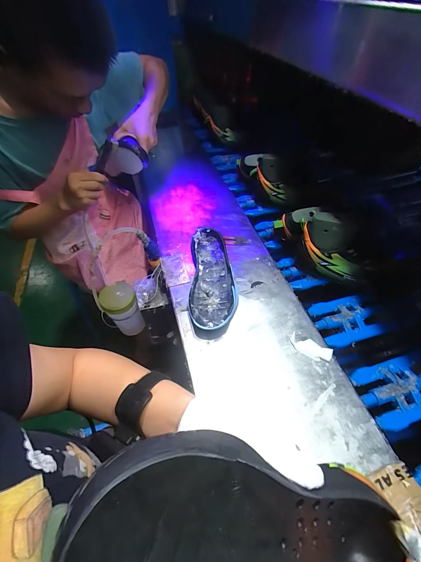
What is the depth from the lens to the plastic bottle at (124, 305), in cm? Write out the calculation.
Edge pixels: (112, 284), (132, 336)
Real size parallel to the image plane ≈ 13.0 cm
Size in pixels = √((132 - 112)² + (336 - 284)²) = 56 px
Focal length ≈ 250 px
Distance from the camera = focal length · real size / size in pixels = 250 · 13.0 / 56 = 58.0 cm
